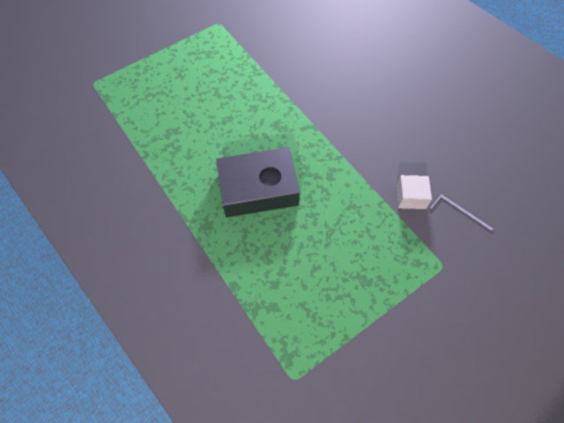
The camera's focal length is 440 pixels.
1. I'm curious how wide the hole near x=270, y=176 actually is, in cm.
approx. 3 cm
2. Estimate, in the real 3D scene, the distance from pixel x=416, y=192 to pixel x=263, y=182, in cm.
approx. 20 cm
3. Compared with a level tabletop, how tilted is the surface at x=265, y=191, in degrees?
approx. 0 deg
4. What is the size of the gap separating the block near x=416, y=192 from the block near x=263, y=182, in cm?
approx. 13 cm
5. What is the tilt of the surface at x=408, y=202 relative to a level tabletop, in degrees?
approx. 88 deg
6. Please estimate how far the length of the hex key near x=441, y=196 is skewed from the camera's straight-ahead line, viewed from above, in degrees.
approx. 48 deg
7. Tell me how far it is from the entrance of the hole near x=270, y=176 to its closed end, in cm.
approx. 1 cm
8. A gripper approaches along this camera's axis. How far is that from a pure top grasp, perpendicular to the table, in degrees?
approx. 27 deg
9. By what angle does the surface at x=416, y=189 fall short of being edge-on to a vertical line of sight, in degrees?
approx. 90 deg
